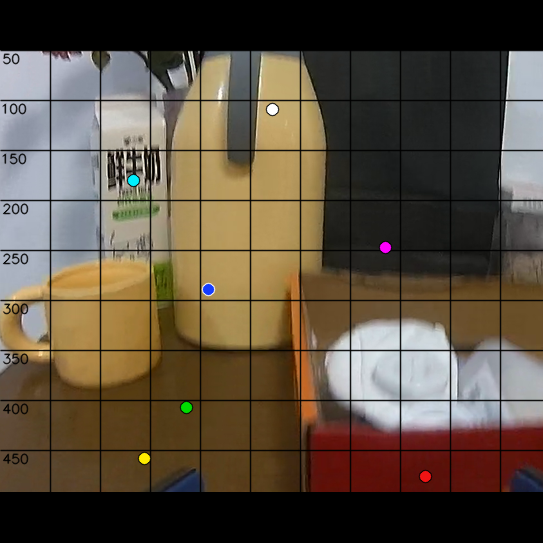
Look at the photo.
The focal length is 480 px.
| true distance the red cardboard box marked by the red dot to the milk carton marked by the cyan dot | 0.410 metres |
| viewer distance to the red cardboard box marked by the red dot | 0.175 metres |
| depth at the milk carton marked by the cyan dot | 0.481 metres |
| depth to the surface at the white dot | 0.372 metres |
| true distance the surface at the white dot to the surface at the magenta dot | 0.220 metres |
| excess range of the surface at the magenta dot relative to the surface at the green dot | 0.196 metres |
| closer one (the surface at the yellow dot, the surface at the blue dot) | The surface at the yellow dot |
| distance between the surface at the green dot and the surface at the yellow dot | 0.063 metres |
